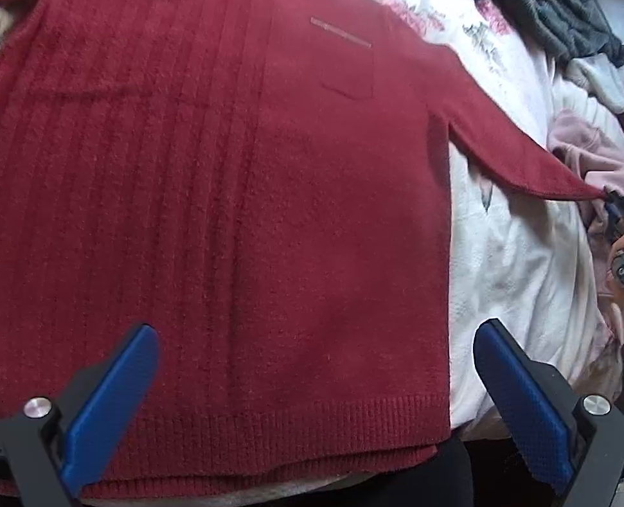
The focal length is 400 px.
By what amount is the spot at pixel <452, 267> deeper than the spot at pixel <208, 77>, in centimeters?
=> Roughly 12.8 centimeters farther from the camera.
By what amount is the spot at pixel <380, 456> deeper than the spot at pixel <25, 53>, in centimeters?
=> Roughly 10.2 centimeters farther from the camera.
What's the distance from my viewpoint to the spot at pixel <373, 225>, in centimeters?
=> I'd estimate 39.8 centimeters.
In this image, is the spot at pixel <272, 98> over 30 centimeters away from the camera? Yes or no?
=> Yes
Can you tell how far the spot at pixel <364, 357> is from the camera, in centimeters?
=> 36.2 centimeters, roughly.
